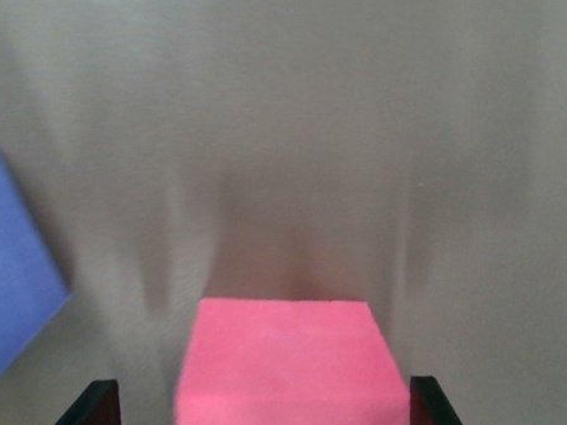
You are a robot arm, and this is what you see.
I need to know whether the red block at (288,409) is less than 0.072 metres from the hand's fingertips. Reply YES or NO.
YES

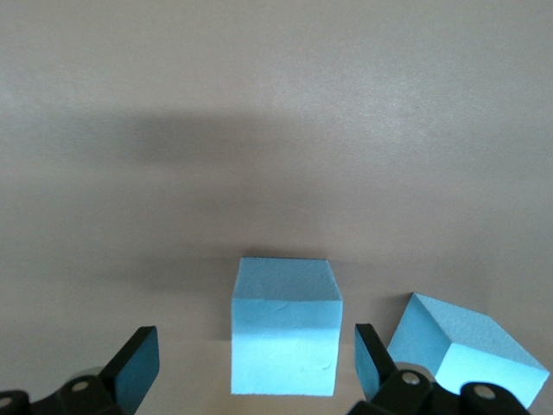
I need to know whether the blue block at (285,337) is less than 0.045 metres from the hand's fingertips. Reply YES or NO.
YES

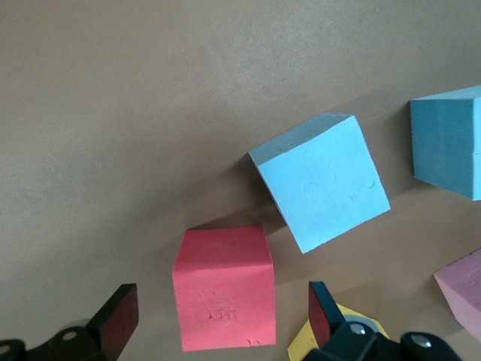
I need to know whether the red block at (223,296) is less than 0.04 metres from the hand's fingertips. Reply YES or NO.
YES

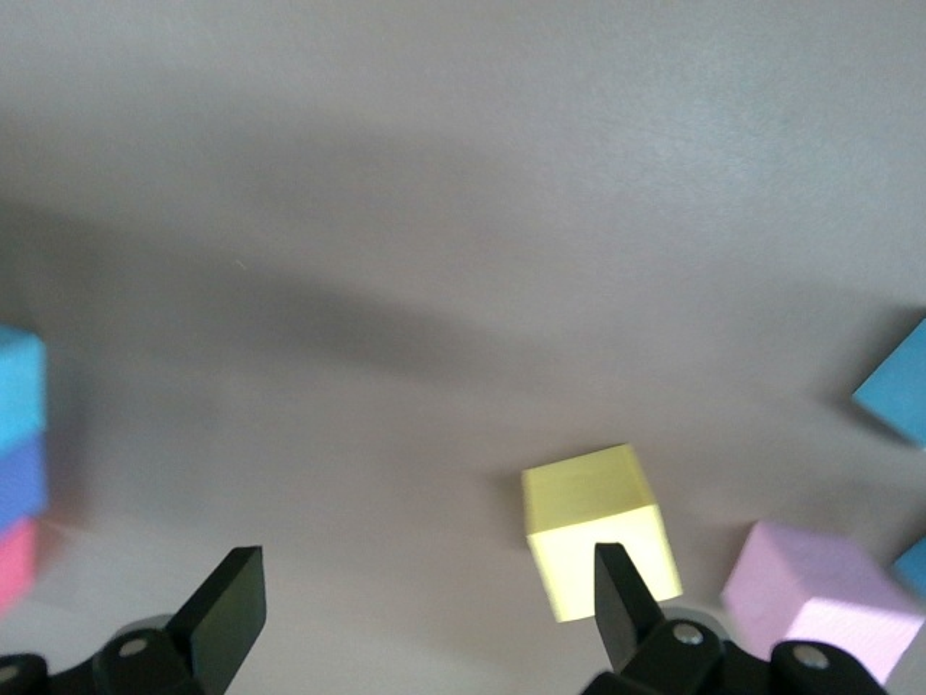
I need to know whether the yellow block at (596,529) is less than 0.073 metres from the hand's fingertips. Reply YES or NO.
NO

